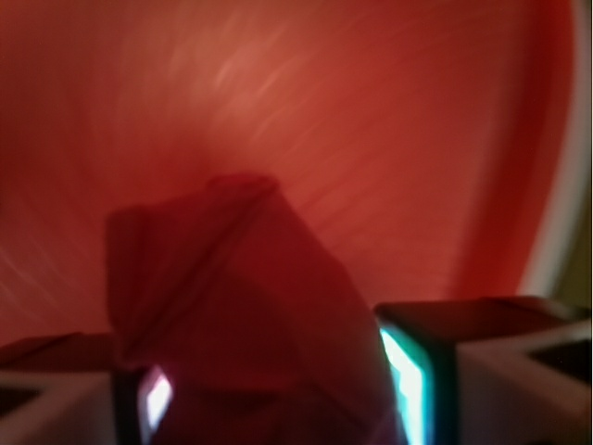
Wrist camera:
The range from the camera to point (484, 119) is 9.5cm.
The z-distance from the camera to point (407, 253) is 10.1cm.
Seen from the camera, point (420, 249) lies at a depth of 10.2cm.
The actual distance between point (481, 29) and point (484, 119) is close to 2.8cm.
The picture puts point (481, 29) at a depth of 8.7cm.
